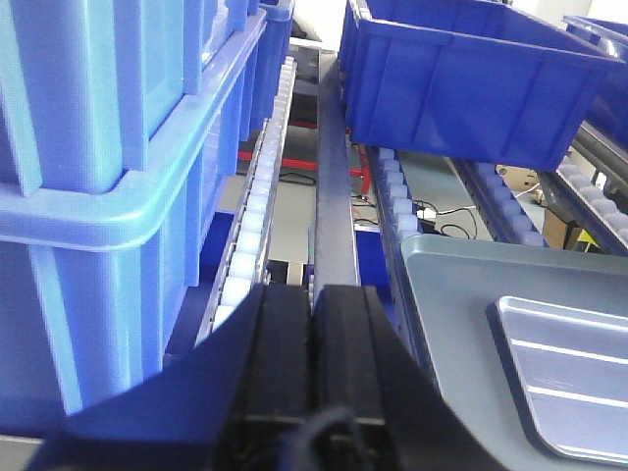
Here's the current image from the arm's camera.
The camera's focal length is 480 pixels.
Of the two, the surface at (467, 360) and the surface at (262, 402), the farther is the surface at (467, 360).
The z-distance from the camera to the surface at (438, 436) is 0.07m.
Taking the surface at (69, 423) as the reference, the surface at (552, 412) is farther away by 0.27m.
